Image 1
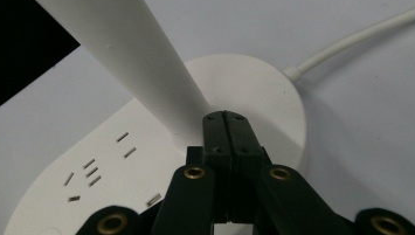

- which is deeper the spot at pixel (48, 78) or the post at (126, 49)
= spot at pixel (48, 78)
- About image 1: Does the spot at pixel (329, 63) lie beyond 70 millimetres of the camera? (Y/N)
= Y.
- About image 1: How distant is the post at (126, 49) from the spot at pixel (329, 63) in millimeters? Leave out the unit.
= 131
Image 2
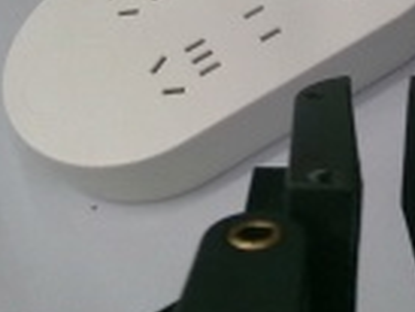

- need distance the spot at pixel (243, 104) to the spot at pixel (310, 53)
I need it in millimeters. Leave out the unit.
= 29
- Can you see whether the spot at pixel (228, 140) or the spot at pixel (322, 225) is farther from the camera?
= spot at pixel (228, 140)
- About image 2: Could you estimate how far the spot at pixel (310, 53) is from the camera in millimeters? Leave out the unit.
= 219
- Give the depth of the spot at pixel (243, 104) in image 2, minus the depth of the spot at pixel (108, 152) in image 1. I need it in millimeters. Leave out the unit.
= 75
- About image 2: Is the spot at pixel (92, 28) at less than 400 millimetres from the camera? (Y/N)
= Y.
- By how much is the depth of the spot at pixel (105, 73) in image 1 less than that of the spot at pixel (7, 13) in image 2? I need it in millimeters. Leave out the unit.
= 83
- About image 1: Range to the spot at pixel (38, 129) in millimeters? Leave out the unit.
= 230
